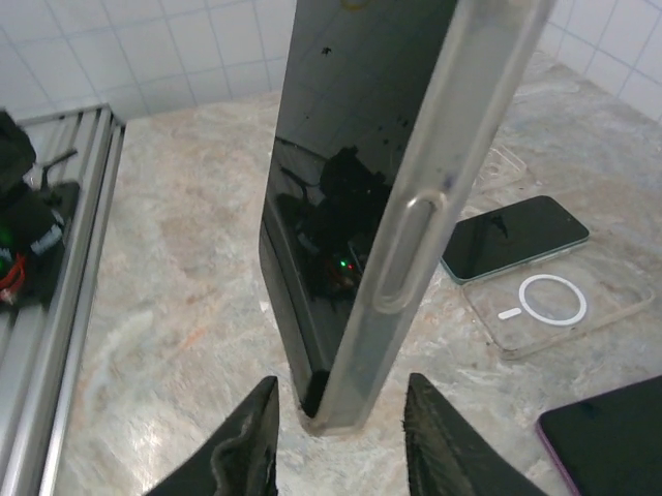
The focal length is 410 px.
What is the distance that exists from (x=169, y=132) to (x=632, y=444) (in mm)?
633

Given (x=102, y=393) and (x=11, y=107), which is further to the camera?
(x=11, y=107)

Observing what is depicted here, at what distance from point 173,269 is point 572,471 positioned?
0.375 meters

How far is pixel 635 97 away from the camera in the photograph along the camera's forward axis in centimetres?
55.8

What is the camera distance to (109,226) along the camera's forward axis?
1.530ft

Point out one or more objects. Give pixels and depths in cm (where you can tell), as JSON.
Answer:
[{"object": "white ring", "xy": [553, 305]}, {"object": "metal rail", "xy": [62, 310], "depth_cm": 38.9}, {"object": "black phone", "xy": [331, 155]}]

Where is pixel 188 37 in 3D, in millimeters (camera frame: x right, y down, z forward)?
(-230, -333, 632)

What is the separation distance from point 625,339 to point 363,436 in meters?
0.225

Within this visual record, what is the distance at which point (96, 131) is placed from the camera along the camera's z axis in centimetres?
63.7

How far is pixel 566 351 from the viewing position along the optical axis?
320 millimetres

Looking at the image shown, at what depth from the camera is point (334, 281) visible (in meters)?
0.070

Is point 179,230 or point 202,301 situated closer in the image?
point 202,301

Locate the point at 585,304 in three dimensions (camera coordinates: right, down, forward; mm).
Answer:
(217, 48, 347)

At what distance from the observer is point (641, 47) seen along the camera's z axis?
53.5 cm

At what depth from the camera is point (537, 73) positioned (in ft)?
2.095

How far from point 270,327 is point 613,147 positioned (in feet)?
1.530

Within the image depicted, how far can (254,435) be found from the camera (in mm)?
69

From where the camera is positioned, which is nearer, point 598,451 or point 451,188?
point 451,188
